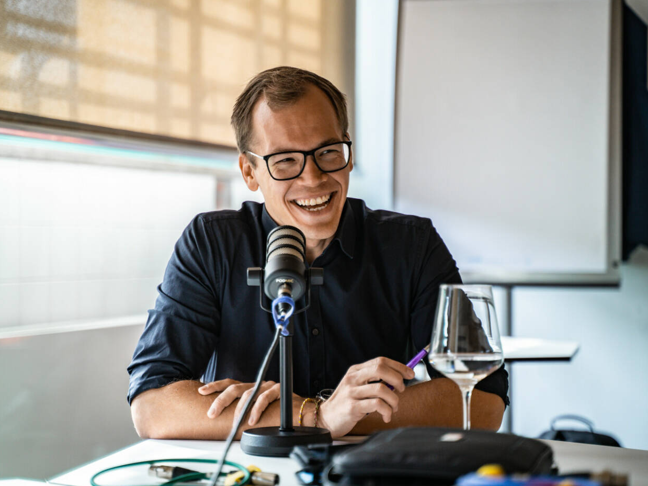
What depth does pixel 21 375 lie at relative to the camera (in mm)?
2212

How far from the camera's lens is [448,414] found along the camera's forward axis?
1423 millimetres

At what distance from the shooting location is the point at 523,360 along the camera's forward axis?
2.30m

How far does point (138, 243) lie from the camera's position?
2.90 m

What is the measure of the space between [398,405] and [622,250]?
241 centimetres

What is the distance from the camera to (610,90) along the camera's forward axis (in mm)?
3335

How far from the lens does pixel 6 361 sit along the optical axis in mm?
2169

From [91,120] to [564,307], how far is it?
2.59m

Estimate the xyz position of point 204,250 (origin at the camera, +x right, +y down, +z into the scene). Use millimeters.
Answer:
(-302, 20, 1768)

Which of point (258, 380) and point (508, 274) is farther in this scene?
point (508, 274)

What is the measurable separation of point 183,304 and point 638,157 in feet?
8.38

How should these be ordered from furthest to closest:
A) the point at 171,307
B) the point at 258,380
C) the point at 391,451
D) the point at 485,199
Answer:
the point at 485,199 > the point at 171,307 > the point at 258,380 > the point at 391,451

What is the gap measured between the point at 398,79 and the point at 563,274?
1.29 metres

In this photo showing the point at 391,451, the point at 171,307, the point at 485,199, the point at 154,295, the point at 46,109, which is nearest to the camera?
the point at 391,451

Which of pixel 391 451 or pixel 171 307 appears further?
pixel 171 307

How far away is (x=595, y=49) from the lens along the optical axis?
3352 millimetres

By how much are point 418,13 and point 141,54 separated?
1583 mm

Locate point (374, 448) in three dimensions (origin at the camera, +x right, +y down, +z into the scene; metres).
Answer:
(0.06, 0.25, 0.85)

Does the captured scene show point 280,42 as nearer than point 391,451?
No

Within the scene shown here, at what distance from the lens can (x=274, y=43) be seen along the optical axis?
3.45 metres

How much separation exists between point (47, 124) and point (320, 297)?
1.15m

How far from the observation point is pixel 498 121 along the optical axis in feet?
11.5

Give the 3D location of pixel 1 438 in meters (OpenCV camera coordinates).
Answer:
(-1.02, 0.62, 2.19)
